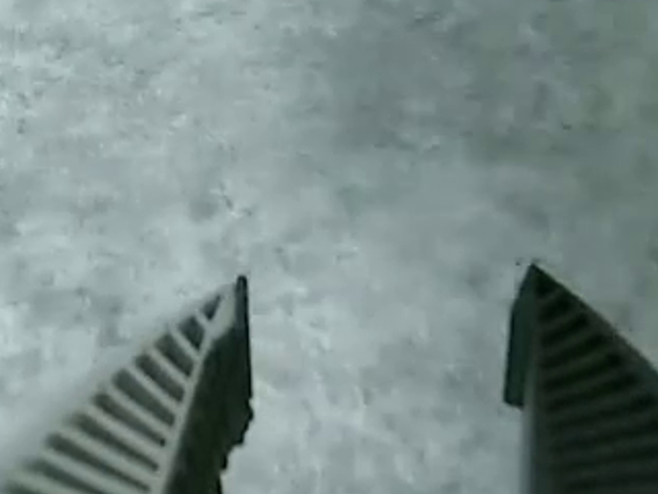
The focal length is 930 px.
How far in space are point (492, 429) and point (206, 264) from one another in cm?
6.4

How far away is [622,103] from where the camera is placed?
17.3 cm

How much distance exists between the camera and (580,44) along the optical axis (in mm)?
172

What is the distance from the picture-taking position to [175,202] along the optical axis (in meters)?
0.184

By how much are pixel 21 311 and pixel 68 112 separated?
1.63 inches

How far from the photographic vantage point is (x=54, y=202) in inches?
7.28

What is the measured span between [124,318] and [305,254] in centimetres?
3.9

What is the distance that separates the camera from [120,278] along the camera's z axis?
0.187 m

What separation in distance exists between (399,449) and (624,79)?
83 millimetres

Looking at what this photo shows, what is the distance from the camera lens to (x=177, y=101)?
0.180m

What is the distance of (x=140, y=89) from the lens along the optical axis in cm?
18.0

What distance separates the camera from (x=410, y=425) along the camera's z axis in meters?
0.186

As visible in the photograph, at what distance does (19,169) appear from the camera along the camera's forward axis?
18.4cm

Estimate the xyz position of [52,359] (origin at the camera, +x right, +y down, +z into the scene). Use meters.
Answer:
(-0.056, 0.022, 0.190)

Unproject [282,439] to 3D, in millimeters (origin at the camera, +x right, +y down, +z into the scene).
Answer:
(-9, 38, 190)

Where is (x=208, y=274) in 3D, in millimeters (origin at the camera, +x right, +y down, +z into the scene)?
(-24, 5, 185)

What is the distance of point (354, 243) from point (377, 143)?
0.020 meters

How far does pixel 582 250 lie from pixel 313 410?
6.1cm
